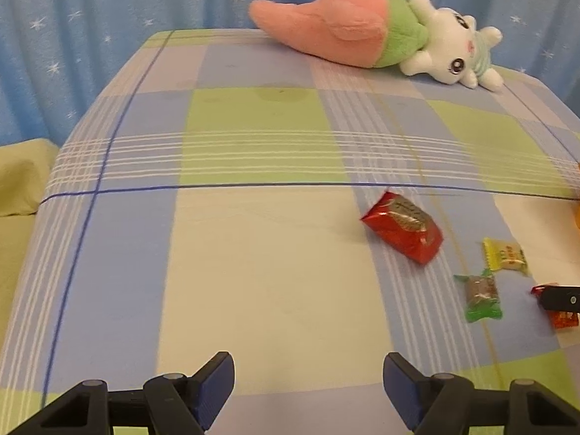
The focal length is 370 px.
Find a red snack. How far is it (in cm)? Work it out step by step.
Pixel: (394, 218)
Opposite edges: (391, 245), (419, 208)
Span in the image = √((419 - 391)² + (245 - 208)²) = 46 px
True span ≈ 3.4 cm
Distance from the camera = focal length × true span / span in the image = 370 × 3.4 / 46 = 27.3 cm
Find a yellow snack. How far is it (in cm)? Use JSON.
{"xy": [502, 254], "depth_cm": 27.7}
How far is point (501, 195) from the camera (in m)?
0.339
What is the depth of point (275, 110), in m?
0.372
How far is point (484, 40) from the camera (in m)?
0.466
